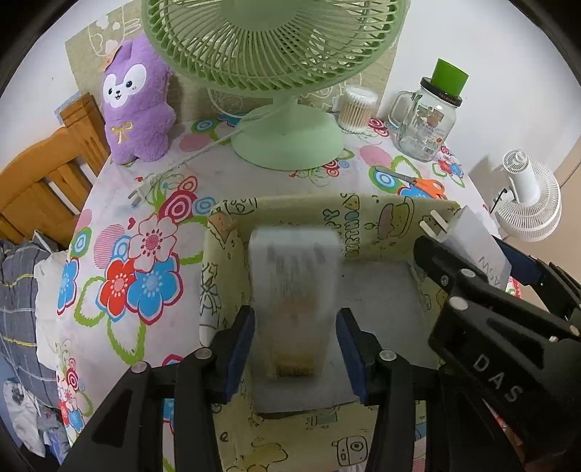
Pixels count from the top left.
Operator: How far is the spot at pixel (357, 367) from me, looking through this camera?
a) 13.5 inches
b) 2.9 inches
c) 6.2 inches
Robot: b
Operator: Is the green desk fan located at (287, 138) nearer the camera than the yellow cartoon-print fabric bin located at (291, 211), or is it the reverse?
a) the yellow cartoon-print fabric bin
b) the green desk fan
Robot: a
Operator: Please estimate how far the green desk fan located at (287, 138) lies from the spot at pixel (228, 183).
a) 2.3 inches
b) 4.2 inches
Robot: b
Operator: Is the spot at pixel (444, 316) nearer the camera than the purple plush located at (136, 105), or is it the reverse?
a) the purple plush located at (136, 105)
b) the spot at pixel (444, 316)
Robot: b
Operator: Give the depth of the spot at pixel (202, 367) relative to the camera.
a) 1.3 inches
b) 0.4 inches
c) 2.6 inches
d) 0.7 inches
Robot: c
Operator: Work out how far the spot at pixel (228, 183) is from the camera's viewpoint.
a) 50.9 inches
b) 10.6 inches
c) 111.5 inches
d) 23.3 inches
Robot: b
